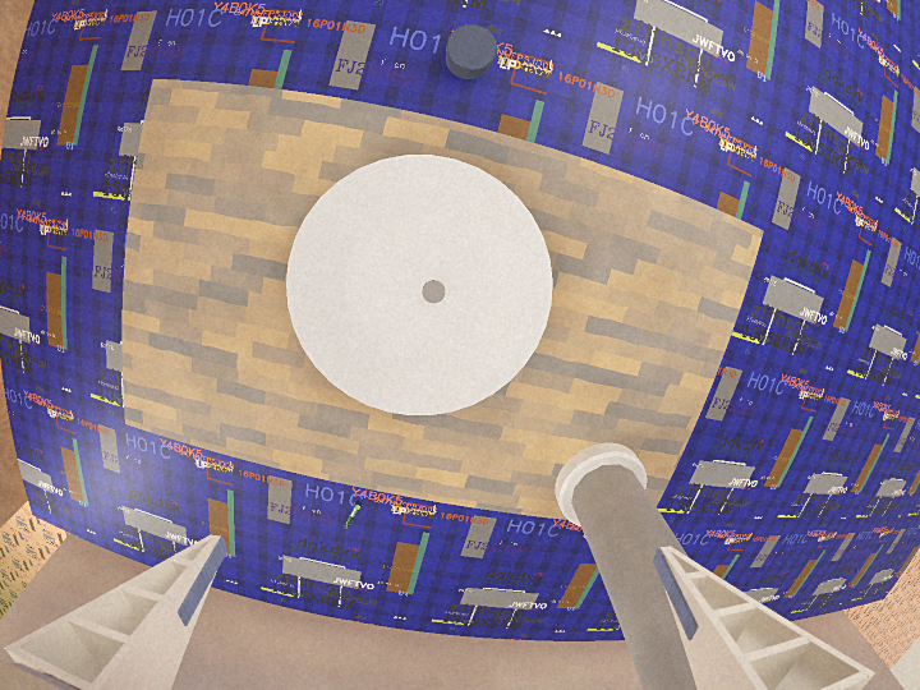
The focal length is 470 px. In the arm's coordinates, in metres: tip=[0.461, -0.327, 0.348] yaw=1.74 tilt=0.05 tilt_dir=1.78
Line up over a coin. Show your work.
Coin: at (433, 291)
Going straight down, the gripper lands at: (432, 287)
Error right in the picture ≈ 0.001 m
Error up in the picture ≈ -0.004 m
Picture right, in the arm's axes = (cos(yaw), sin(yaw)) = (cos(1.74), sin(1.74)) = (-0.168, 0.986)
Picture up, in the arm's axes = (-sin(yaw), cos(yaw)) = (-0.986, -0.168)
Move = error right * picture right + error up * picture up = 0.001 * (-0.168, 0.986) + (-0.004) * (-0.986, -0.168) = (0.004, 0.002) m
New position = tip + move = (0.461, -0.327) + (0.004, 0.002) = (0.465, -0.325) m
Length of the move = sqrt(0.004^2 + 0.002^2) = 0.004 m
Already lined up (within 0.02 m)? 0.004 < 0.02, so yes
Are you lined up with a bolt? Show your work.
Bolt: at (353, 514)
Going straight down, the gripper lands at: (432, 287)
Error right in the picture ≈ -0.076 m
Error up in the picture ≈ -0.220 m
Picture right, in the arm's axes = (cos(yaw), sin(yaw)) = (cos(1.74), sin(1.74)) = (-0.168, 0.986)
Picture up, in the arm's axes = (-sin(yaw), cos(yaw)) = (-0.986, -0.168)
Move = error right * picture right + error up * picture up = -0.076 * (-0.168, 0.986) + (-0.220) * (-0.986, -0.168) = (0.230, -0.038) m
New position = tip + move = (0.461, -0.327) + (0.230, -0.038) = (0.691, -0.365) m
Length of the move = sqrt(0.230^2 + (-0.038)^2) = 0.233 m
Lined up (within 0.02 m)? 0.233 >= 0.02, so no
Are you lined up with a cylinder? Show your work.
Cylinder: at (470, 51)
Going straight down, the gripper lands at: (432, 287)
Error right in the picture ≈ 0.024 m
Error up in the picture ≈ 0.176 m
Picture right, in the arm's axes = (cos(yaw), sin(yaw)) = (cos(1.74), sin(1.74)) = (-0.168, 0.986)
Picture up, in the arm's axes = (-sin(yaw), cos(yaw)) = (-0.986, -0.168)
Move = error right * picture right + error up * picture up = 0.024 * (-0.168, 0.986) + 0.176 * (-0.986, -0.168) = (-0.178, -0.006) m
New position = tip + move = (0.461, -0.327) + (-0.178, -0.006) = (0.283, -0.333) m
Length of the move = sqrt((-0.178)^2 + (-0.006)^2) = 0.178 m
Lined up (within 0.02 m)? 0.178 >= 0.02, so no
